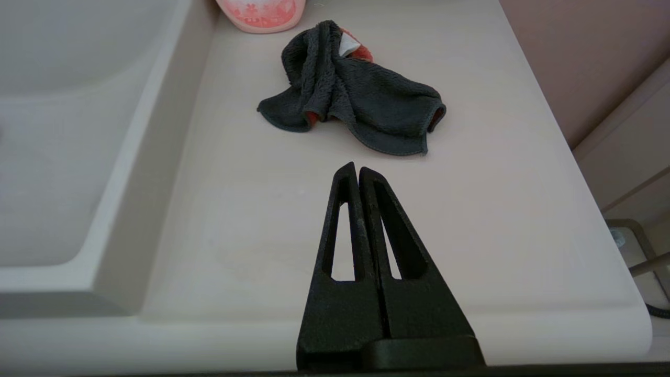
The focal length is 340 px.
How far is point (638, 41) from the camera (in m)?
0.52
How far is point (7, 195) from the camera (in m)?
0.36
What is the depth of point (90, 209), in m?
0.33
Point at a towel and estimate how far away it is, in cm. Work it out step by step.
Position in the image: (356, 95)
Endpoints: (282, 63), (429, 132)
Size in the image = sqrt((429 - 282)^2 + (132 - 63)^2) = 162 px
Physical size: about 16.5 cm
Depth = focal length * physical size / size in the image = 340 * 16.5 / 162 = 34.6 cm
